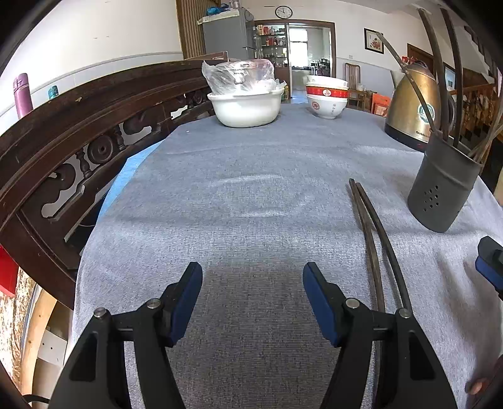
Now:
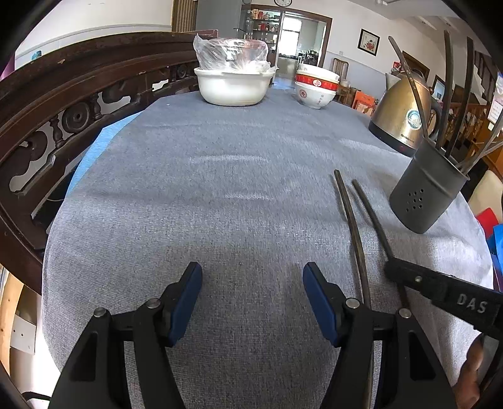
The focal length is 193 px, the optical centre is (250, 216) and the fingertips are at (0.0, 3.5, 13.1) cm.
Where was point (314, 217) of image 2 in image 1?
[327, 227]
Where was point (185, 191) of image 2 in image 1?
[205, 213]
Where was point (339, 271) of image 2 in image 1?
[353, 279]
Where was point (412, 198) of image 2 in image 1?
[428, 197]
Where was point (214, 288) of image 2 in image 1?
[230, 298]
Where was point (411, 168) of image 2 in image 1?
[425, 165]
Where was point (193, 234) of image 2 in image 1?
[212, 251]
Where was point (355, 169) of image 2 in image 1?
[371, 175]
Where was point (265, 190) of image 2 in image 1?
[280, 206]
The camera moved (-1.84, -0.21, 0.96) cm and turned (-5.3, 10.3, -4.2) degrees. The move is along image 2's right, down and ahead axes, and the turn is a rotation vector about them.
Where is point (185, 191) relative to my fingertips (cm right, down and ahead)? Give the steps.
Match in image 1: (205, 213)
Lens distortion: too large to triangulate
Depth by eye ≈ 17.3 cm
Right of the camera ≈ -6.2 cm
Down from the camera ≈ -2.3 cm
Offset = (right, down, depth) - fingertips = (-6.2, -2.3, 17.3) - (0.0, 3.5, 13.1) = (-6.2, -5.8, 4.2) cm
Between the fingers? no
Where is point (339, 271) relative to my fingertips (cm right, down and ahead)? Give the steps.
Match in image 1: (353, 279)
Lens distortion: too large to triangulate
Depth by eye ≈ 13.4 cm
Right of the camera ≈ 6.9 cm
Down from the camera ≈ 4.3 cm
Offset = (right, down, depth) - fingertips = (6.9, 4.3, 13.4) - (0.0, 3.5, 13.1) = (6.9, 0.8, 0.3) cm
Between the fingers? no
